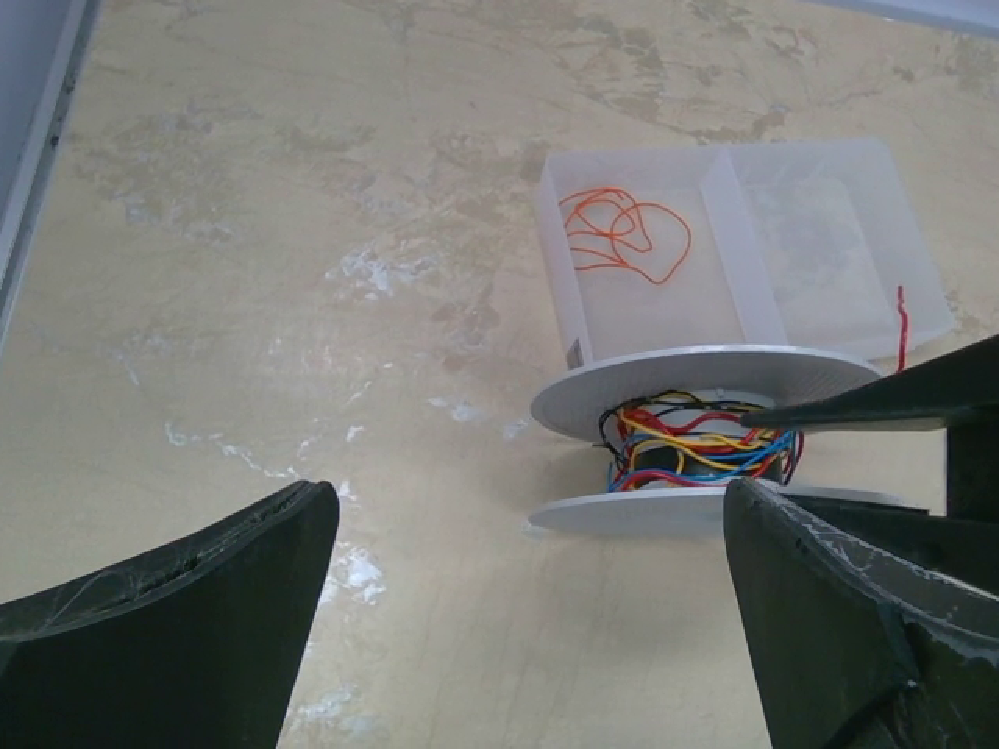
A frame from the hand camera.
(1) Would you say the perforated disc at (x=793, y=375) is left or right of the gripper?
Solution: Right
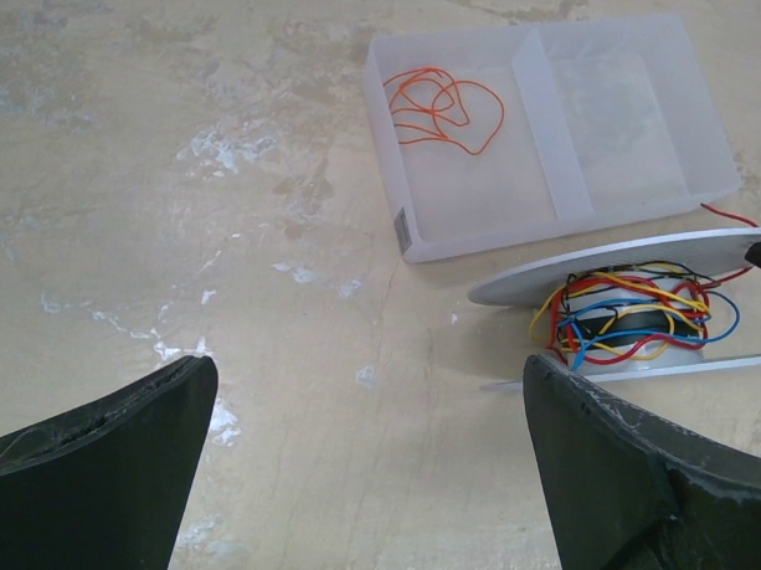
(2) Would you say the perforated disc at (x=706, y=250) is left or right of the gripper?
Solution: Right
